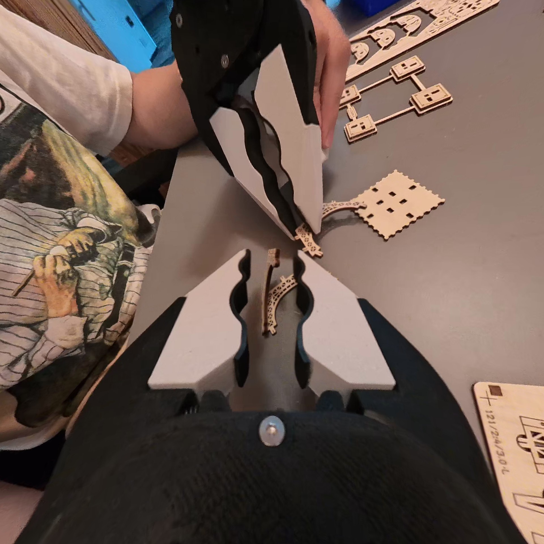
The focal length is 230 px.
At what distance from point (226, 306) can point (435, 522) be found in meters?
0.073

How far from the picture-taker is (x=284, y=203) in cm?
16.4

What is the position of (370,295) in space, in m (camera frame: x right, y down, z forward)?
(0.065, 0.016, 0.150)

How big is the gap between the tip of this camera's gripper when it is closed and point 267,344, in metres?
0.067

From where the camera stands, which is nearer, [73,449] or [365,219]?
[73,449]

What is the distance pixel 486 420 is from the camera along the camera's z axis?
0.104 m

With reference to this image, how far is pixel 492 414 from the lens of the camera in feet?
0.340

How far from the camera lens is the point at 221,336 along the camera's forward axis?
3.00 inches

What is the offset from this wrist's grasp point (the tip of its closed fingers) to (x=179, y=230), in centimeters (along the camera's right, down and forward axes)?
(-10.7, -3.4, 11.2)

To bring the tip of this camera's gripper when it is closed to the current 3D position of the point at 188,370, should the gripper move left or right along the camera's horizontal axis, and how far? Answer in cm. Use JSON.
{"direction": "left", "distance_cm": 2.4}

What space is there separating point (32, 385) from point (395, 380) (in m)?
0.320

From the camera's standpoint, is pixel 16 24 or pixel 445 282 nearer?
pixel 445 282

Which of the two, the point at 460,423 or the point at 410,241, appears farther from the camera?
the point at 410,241

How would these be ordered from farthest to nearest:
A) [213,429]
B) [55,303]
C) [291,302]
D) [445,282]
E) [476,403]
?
1. [55,303]
2. [291,302]
3. [445,282]
4. [476,403]
5. [213,429]

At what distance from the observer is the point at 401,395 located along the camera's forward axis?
2.37 inches

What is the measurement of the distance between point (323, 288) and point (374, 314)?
22 millimetres

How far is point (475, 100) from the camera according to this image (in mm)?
183

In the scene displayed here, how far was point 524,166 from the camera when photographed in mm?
147

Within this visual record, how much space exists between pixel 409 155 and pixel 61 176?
35.8 cm

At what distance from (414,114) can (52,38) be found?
401 millimetres

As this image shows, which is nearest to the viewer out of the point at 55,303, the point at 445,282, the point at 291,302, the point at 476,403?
the point at 476,403

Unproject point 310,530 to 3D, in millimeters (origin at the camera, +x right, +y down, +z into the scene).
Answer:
(6, 43, 38)

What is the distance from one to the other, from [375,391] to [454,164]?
185 millimetres

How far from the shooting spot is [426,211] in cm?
15.7

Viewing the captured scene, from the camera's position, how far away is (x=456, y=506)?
1.57 inches

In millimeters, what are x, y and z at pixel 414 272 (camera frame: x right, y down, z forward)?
(91, 0, 145)

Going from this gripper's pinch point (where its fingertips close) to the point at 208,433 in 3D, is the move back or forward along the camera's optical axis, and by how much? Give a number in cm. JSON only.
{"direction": "back", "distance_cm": 10.4}
